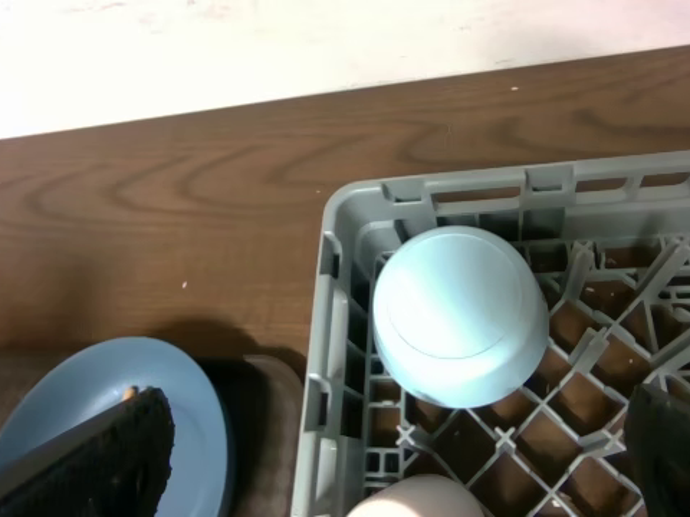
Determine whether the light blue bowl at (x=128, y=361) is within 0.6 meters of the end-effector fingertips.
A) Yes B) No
A
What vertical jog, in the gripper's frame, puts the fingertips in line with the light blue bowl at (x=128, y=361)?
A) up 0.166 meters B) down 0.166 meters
B
